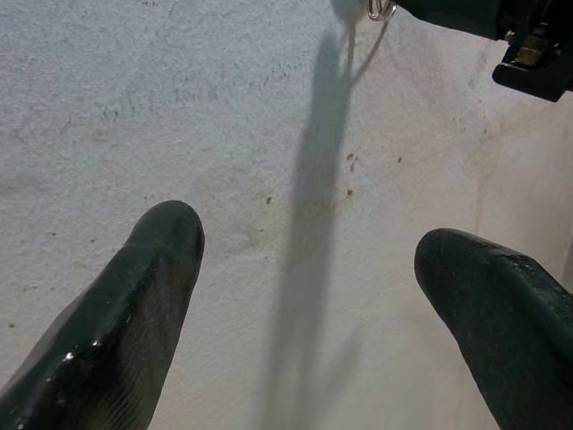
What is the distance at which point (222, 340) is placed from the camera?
23.4cm

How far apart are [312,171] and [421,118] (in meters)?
0.10

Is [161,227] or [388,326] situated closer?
[161,227]

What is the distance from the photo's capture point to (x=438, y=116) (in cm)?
28.6

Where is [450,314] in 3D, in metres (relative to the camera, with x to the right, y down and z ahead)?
(0.039, 0.025, 0.090)

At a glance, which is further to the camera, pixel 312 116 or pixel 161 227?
pixel 312 116

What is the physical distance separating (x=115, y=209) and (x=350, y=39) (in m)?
0.17

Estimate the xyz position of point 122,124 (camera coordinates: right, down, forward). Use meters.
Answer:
(-0.076, -0.040, 0.164)

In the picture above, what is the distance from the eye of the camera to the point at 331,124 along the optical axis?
0.766ft

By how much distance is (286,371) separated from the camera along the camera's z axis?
274mm

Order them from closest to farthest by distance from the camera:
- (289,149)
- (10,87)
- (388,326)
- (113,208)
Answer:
(10,87) → (113,208) → (289,149) → (388,326)

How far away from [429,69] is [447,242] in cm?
21.5

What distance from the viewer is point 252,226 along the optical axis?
224 mm

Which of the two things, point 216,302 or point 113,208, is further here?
point 216,302

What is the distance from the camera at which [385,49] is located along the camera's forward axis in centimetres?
23.8

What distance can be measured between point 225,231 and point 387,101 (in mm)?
143

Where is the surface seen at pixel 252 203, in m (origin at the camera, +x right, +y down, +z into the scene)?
(-0.023, -0.006, 0.219)

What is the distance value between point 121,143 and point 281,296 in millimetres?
146

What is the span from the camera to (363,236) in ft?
0.93

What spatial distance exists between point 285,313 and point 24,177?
178 mm

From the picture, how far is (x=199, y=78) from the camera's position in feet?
0.58

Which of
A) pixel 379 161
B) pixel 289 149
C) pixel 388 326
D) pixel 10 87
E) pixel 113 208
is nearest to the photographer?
pixel 10 87

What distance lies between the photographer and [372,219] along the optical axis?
0.28 meters
